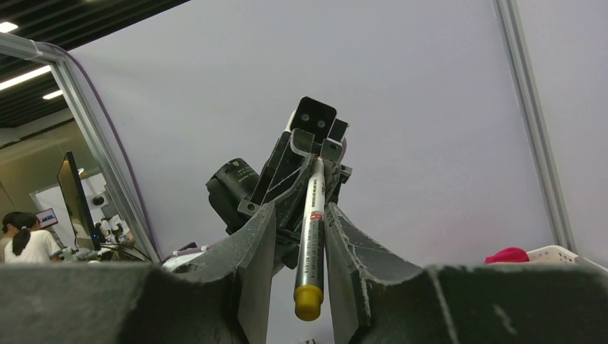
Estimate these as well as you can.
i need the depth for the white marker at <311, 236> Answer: 12.9 cm.
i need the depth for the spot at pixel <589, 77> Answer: 60.1 cm.
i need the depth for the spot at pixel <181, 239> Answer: 81.5 cm.
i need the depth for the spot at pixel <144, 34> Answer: 72.6 cm.
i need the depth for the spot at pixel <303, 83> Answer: 74.9 cm.
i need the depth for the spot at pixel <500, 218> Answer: 81.4 cm.
